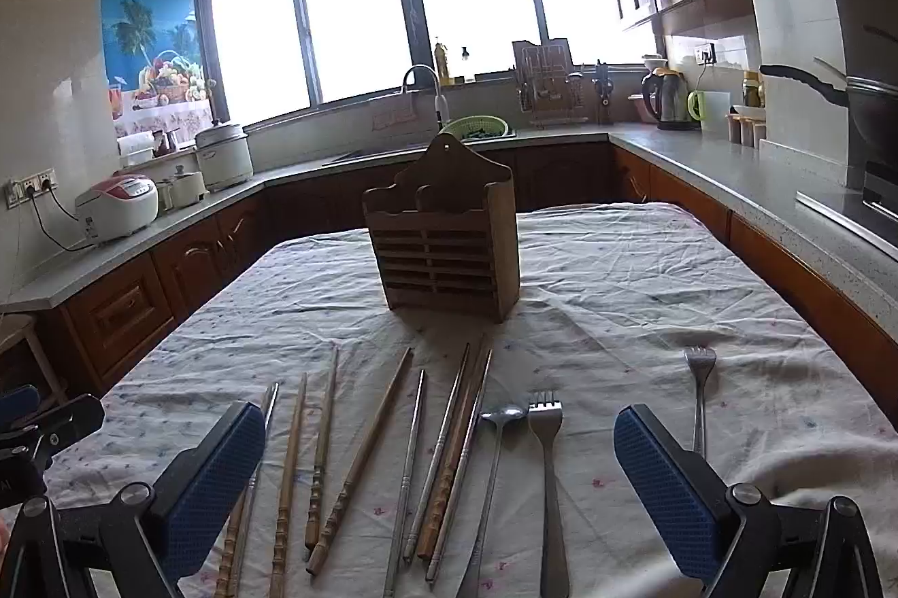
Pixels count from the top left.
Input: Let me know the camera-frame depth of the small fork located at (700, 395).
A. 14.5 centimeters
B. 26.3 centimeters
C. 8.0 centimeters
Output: B
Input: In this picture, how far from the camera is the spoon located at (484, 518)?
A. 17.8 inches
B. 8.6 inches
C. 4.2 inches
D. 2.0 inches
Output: B
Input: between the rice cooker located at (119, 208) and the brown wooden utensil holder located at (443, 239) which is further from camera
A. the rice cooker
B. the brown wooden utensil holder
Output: A
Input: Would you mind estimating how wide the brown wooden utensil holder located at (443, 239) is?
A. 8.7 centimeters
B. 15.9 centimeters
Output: B
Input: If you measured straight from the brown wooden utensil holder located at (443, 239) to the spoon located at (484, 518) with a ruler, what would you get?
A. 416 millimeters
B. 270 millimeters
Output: B
